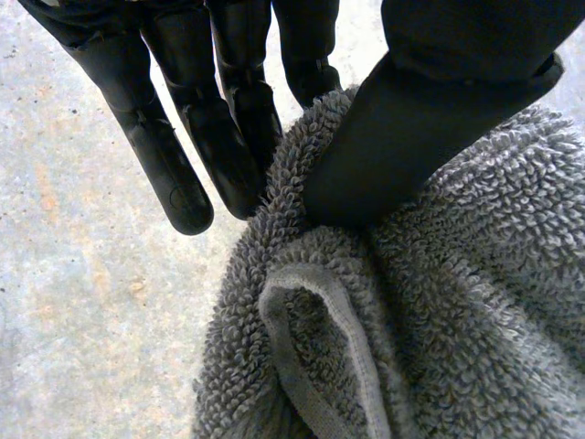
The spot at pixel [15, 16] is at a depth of 63.3 cm.
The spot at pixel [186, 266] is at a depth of 64.5 cm.
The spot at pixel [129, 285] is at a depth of 61.8 cm.
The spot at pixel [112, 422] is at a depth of 58.2 cm.
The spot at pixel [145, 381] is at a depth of 60.2 cm.
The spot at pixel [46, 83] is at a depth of 63.0 cm.
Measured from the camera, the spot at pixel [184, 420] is 60.8 cm away.
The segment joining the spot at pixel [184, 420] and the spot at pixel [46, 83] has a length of 63.6 cm.
